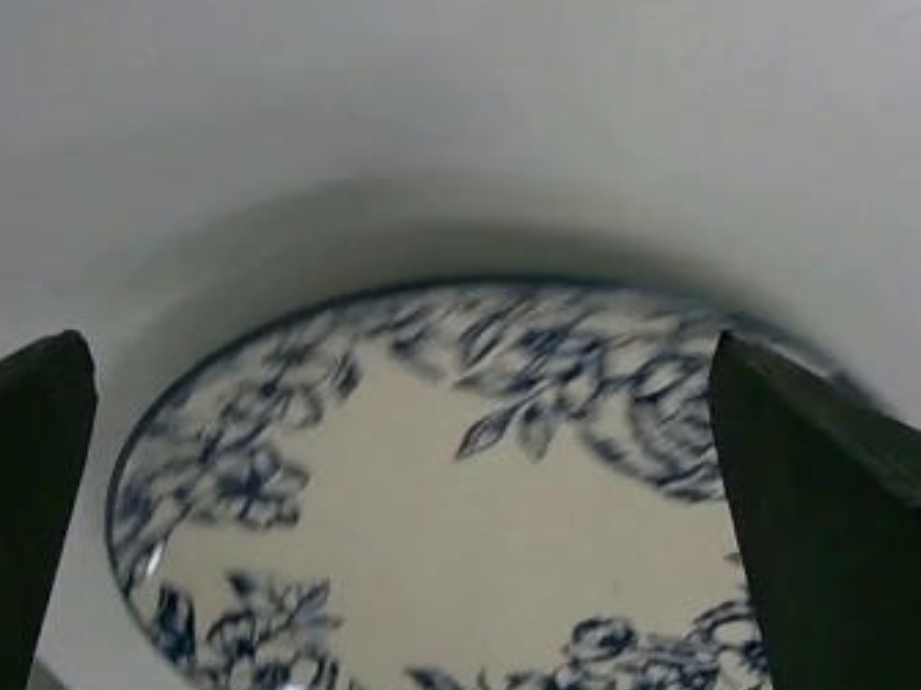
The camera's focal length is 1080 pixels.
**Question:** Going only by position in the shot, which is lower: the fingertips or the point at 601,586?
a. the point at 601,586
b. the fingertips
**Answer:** a. the point at 601,586

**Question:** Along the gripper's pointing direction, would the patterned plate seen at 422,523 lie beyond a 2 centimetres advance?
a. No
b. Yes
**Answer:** b. Yes

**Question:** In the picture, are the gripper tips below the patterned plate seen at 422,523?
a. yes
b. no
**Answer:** b. no

